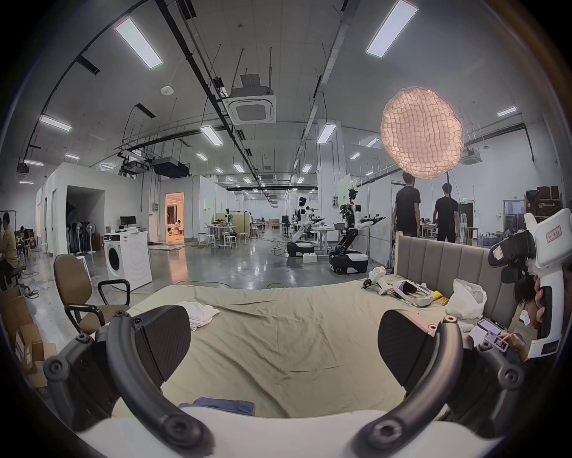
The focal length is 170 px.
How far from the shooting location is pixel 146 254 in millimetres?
2053

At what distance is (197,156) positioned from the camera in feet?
22.910

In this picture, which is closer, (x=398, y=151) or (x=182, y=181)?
(x=398, y=151)

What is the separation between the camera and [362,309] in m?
0.830

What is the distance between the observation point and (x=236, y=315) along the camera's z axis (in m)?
0.799

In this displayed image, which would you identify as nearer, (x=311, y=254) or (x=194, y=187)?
(x=311, y=254)

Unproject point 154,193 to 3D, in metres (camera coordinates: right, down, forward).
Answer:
(-5.876, -1.615, 5.912)

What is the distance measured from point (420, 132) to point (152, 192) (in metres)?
8.562

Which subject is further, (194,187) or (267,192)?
(267,192)

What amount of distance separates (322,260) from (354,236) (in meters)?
1.238

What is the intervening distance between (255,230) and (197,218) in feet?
8.681

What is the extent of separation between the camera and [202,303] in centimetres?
89.3

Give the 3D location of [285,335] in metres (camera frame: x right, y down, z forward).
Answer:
(-0.003, 0.462, 0.650)

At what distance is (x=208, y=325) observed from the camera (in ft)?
2.227

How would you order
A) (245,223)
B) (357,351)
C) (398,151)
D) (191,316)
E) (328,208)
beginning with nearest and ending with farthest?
(357,351) < (191,316) < (398,151) < (328,208) < (245,223)

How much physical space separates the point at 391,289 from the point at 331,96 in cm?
603.3

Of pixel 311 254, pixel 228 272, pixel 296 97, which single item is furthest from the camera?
pixel 296 97

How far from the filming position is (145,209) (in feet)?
18.410

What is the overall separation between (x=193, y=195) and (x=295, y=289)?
7073 millimetres

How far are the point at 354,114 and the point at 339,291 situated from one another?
22.553ft

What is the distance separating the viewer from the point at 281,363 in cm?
47.8

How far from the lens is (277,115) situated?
5.652m

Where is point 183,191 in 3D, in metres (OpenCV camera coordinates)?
(-4.553, -1.691, 6.497)
